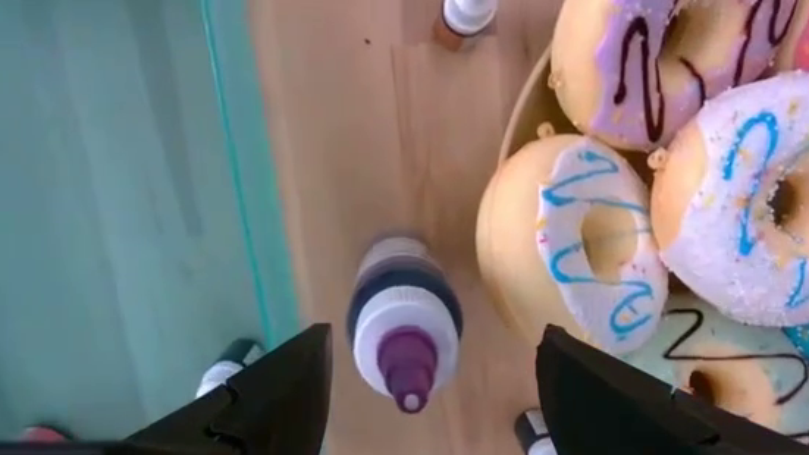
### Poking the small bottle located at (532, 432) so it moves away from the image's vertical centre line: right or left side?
left

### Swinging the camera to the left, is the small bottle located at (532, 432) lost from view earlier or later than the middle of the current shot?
earlier

